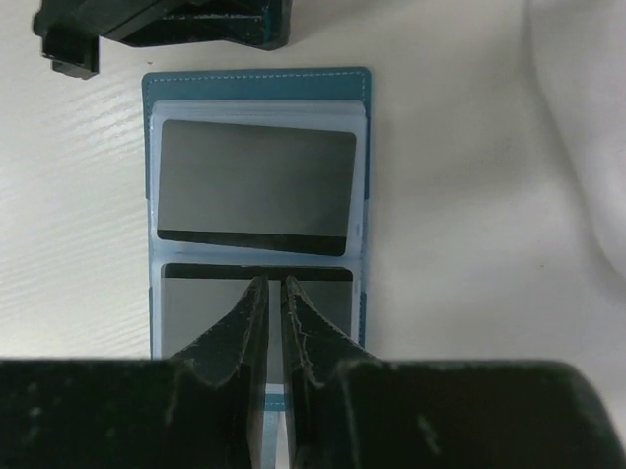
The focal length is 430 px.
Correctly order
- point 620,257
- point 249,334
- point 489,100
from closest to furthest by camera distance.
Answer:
point 249,334 → point 620,257 → point 489,100

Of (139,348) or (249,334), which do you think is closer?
(249,334)

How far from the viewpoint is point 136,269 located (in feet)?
0.666

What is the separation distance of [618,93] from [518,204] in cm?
5.6

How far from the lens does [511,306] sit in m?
0.202

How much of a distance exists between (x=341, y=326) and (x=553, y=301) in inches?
3.82

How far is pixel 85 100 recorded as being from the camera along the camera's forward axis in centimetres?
19.6

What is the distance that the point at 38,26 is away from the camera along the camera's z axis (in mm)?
107

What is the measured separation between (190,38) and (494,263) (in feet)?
0.527

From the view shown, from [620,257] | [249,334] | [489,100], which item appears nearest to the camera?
[249,334]

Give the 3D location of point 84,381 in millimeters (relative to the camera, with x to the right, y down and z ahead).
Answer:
(-18, 12, 32)

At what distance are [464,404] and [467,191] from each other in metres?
0.178

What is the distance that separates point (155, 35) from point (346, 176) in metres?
0.093

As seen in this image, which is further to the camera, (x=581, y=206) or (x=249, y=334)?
(x=581, y=206)

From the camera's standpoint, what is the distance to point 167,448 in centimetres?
3.5

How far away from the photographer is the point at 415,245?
0.200 meters

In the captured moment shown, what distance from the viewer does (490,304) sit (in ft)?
0.663

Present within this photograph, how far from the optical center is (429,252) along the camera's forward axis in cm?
20.0

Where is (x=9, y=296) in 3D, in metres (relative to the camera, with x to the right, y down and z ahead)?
(-0.156, 0.032, 0.205)

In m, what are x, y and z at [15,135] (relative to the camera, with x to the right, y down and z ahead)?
(-0.147, -0.049, 0.198)

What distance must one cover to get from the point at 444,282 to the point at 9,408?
0.625 ft

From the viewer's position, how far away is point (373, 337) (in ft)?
0.669

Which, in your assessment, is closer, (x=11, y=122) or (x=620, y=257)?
(x=620, y=257)
